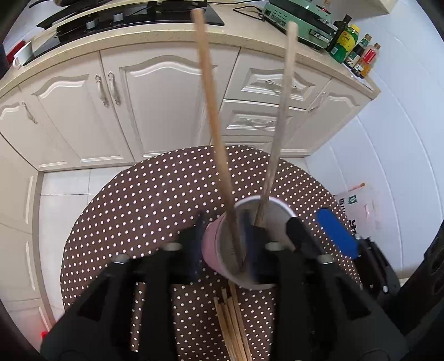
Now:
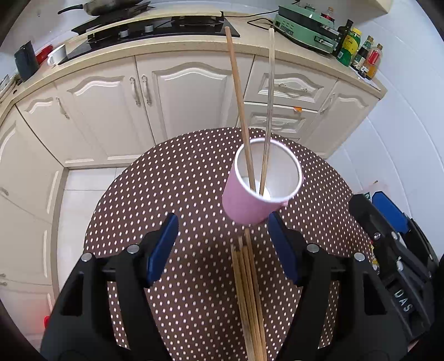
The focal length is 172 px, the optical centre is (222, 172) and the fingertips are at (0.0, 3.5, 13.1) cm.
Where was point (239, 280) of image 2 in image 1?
[225, 329]
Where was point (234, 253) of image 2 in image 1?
[218, 305]
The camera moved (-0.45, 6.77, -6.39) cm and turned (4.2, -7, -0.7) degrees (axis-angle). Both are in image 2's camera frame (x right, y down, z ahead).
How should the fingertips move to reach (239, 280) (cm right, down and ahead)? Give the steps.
Same point in image 1: (225, 329)
Lens distortion: too large to triangulate
Estimated depth ≈ 20.2 cm
Right of the camera ≈ 2.3 cm
Down from the camera ≈ 14.9 cm
From the fingertips = (right, down, depth) − fingertips = (2.3, 14.9, 20.2) − (0.0, 3.5, 13.1) = (2.3, 11.4, 7.1) cm
Would closing now pinch that exact spot? no
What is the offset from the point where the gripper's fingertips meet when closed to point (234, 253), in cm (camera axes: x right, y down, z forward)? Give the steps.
Same point in image 1: (218, 305)
Lens distortion: too large to triangulate
Estimated depth ≈ 22.3 cm
Right of the camera ≈ 1.7 cm
Down from the camera ≈ 11.5 cm
From the fingertips = (right, down, depth) − fingertips = (1.7, 11.5, 22.3) − (0.0, 3.5, 13.1) = (1.7, 8.0, 9.2) cm
Would closing now pinch that exact spot? no
